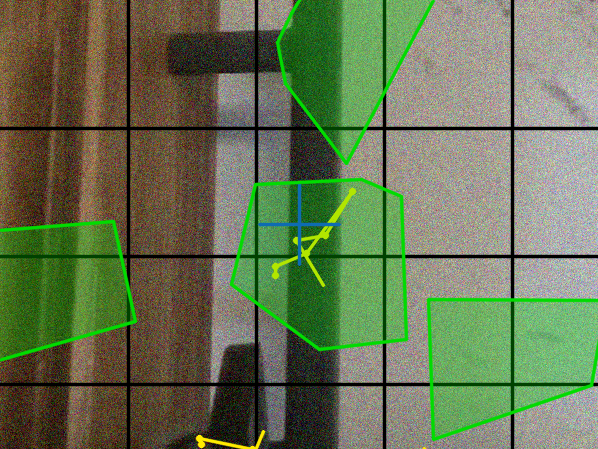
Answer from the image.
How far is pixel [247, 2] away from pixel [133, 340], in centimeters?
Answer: About 16.2 cm
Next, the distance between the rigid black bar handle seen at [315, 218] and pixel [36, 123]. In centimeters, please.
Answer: About 8.9 cm
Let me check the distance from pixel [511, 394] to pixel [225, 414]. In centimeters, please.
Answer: About 21.6 cm
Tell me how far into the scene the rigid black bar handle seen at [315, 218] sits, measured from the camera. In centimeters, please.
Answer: About 29.1 cm
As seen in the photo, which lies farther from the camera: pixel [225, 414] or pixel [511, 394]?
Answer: Pixel [511, 394]
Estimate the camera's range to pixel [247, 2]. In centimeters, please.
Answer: About 38.1 cm
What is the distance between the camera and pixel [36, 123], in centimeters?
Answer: About 24.2 cm
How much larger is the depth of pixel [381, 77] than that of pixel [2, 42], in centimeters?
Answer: About 12.3 cm
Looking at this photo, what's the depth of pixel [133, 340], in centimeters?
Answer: About 27.6 cm
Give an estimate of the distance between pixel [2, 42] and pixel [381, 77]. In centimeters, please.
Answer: About 16.3 cm
